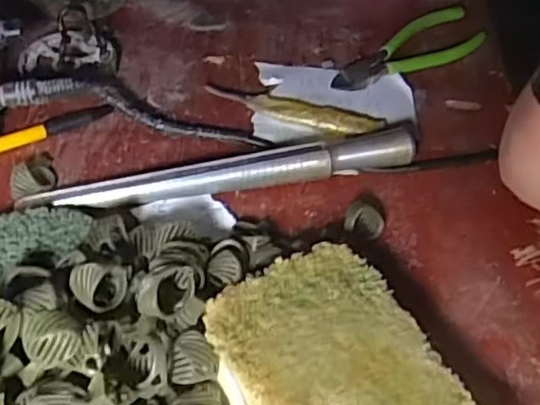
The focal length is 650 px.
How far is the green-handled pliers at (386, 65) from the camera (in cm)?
52.4
